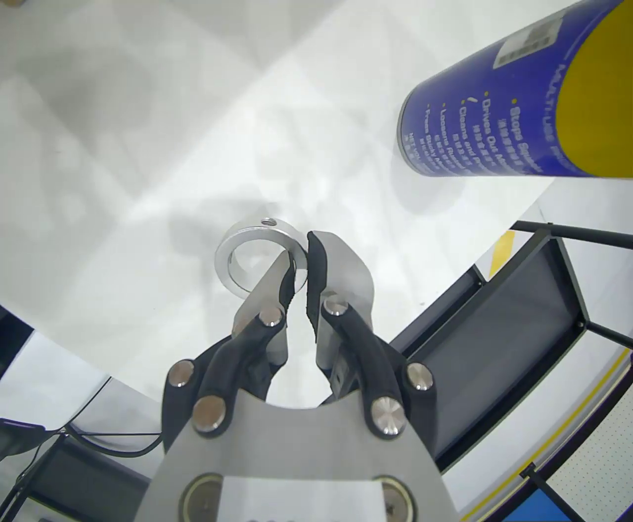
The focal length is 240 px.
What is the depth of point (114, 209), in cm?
14.1
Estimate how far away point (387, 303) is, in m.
0.190
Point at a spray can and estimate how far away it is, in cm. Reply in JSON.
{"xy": [544, 102], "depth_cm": 6.9}
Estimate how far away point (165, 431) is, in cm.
5.9
